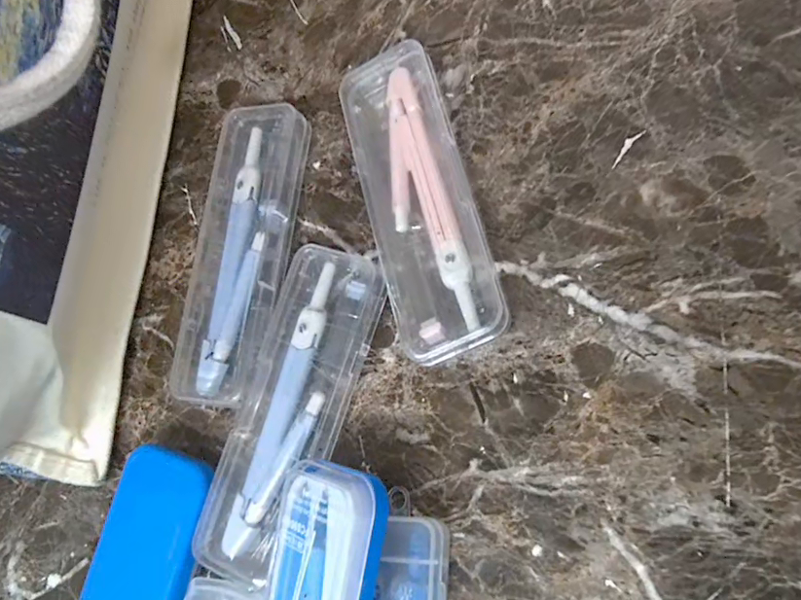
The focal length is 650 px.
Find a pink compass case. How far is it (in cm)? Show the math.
Location: (424, 206)
Endpoints: (387, 50), (459, 355)
Apparent size = sqrt((459 - 387)^2 + (355 - 50)^2) = 313 px
True size: about 14.0 cm
Depth = focal length * true size / apparent size = 650 * 14.0 / 313 = 29.1 cm
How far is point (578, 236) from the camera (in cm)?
26.5
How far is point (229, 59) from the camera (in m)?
0.36
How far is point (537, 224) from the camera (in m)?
0.27
